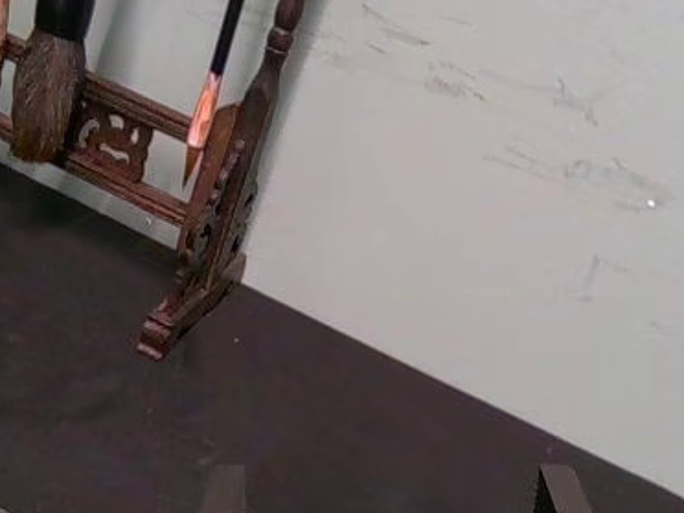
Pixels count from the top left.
The point at (x=425, y=280) is how far from the camera? Give it in metres.
Answer:
~0.417 meters
What's the camera depth reading for the point at (x=513, y=46)? Give it in metres.
Answer:
~0.358 meters
How far does the point at (x=464, y=409) lie from the point of view of this shot? Give it in metres.
Answer:
~0.415 meters
dist the point at (x=473, y=234) to the point at (x=74, y=28)? Give it in metres.
Answer:
~0.228 meters
How far into the scene is the point at (x=570, y=462), counting from the camera? Give it in metres.
Answer:
~0.404 meters
